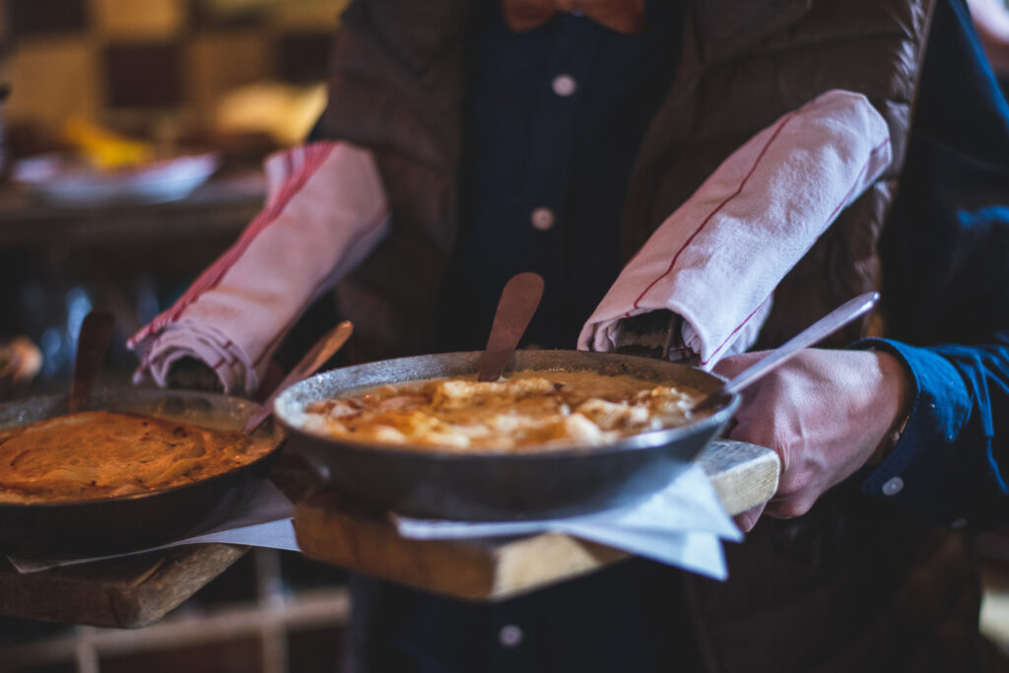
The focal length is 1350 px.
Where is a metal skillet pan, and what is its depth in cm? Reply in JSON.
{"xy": [500, 471], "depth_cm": 73.4}
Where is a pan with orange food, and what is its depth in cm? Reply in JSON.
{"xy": [489, 463], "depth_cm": 72.9}
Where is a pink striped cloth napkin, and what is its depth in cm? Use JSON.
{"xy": [748, 229], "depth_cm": 94.8}
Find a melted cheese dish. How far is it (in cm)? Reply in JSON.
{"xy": [504, 411], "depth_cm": 85.0}
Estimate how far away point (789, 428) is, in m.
0.917
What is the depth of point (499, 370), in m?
0.927
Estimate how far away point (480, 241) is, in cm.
127.9
